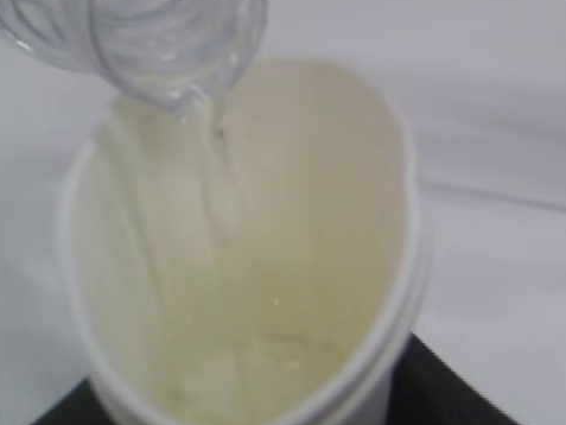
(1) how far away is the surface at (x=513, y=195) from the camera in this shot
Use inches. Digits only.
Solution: 11.1
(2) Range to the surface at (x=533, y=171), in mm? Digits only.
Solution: 298
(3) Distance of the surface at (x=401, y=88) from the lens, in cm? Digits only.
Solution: 34.9
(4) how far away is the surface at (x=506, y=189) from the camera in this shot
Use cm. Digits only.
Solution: 28.5
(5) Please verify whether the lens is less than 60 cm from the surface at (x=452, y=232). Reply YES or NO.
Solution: YES
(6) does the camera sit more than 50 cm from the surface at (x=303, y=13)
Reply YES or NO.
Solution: NO
